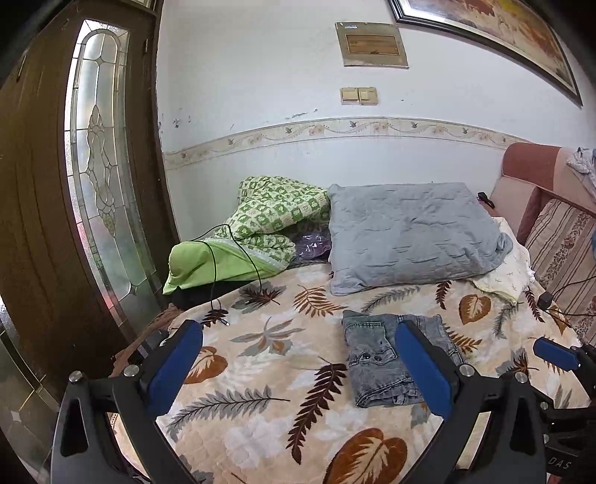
* **camera range to pixel 483,241:** 54.9 centimeters
* **pixel 483,241 → pixel 314,302 length:** 58.1 centimeters
* **pixel 306,399 camera range:** 35.5 centimeters
* **pixel 110,303 camera range:** 70.0 centimeters
* **camera depth of pixel 408,253:** 62.5 centimeters
* **distance camera to pixel 316,119:** 92.2 centimeters
* **pixel 110,303 ↔ pixel 183,278 distance:** 43.1 centimeters
* **camera-to-pixel 183,278 distance:** 67.0 centimeters
